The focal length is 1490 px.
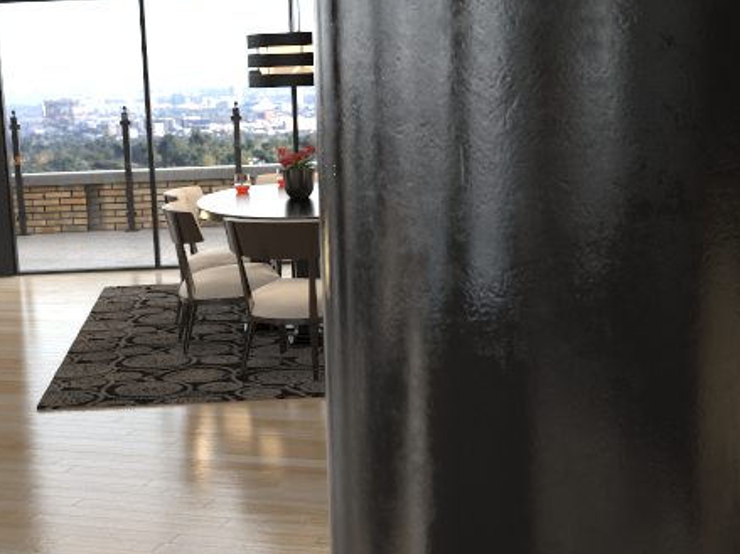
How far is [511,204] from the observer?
2.27 metres

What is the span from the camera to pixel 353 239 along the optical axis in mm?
2354

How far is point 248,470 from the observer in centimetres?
579

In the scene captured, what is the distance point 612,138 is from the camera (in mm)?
2283

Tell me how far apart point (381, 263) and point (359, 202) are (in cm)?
10

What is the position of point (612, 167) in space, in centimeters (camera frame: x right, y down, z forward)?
(36, -16, 229)

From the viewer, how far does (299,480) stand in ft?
18.5

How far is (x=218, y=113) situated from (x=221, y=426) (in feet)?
17.2

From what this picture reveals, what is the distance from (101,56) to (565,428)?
9.41 metres

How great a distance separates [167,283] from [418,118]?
27.8ft

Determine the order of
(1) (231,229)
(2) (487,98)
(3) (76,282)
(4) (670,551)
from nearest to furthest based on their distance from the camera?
(2) (487,98) < (4) (670,551) < (1) (231,229) < (3) (76,282)

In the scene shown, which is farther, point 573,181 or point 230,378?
point 230,378

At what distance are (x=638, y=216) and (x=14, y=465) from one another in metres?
4.17

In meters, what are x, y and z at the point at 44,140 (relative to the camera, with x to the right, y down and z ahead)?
(-2.46, -1.03, 11.32)

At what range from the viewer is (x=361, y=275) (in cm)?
235

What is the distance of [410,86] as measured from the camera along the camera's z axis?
2263 millimetres

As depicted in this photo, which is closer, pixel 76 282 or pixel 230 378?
pixel 230 378

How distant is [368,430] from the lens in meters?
2.39

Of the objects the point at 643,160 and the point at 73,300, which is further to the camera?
the point at 73,300

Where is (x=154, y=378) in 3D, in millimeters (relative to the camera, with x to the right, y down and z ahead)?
(-1091, 509, 7478)

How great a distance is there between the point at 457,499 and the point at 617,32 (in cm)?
74

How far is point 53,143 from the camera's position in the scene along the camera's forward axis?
11.3 meters

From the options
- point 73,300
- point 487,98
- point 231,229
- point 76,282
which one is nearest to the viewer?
point 487,98
